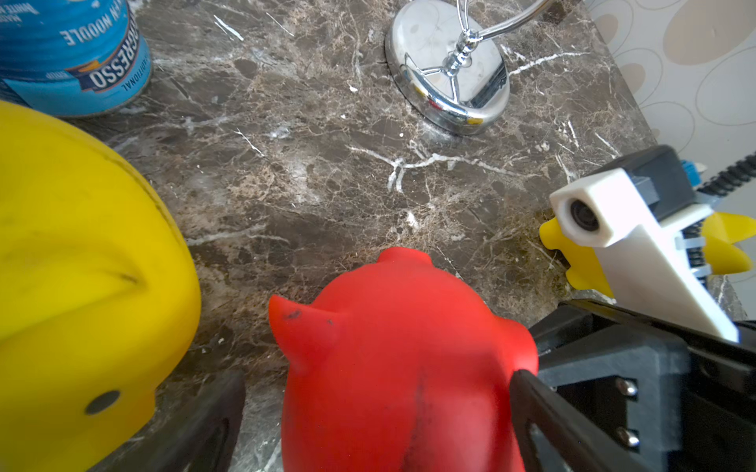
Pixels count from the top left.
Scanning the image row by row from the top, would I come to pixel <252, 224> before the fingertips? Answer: yes
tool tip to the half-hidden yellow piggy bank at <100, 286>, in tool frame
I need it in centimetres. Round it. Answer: left 6 centimeters, up 5 centimeters, back 1 centimeter
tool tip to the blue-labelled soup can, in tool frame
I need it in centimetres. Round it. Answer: left 15 centimeters, up 10 centimeters, forward 9 centimeters
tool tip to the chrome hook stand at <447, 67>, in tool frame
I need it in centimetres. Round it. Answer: right 7 centimeters, up 11 centimeters, forward 24 centimeters
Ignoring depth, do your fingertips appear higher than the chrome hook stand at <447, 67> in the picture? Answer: no
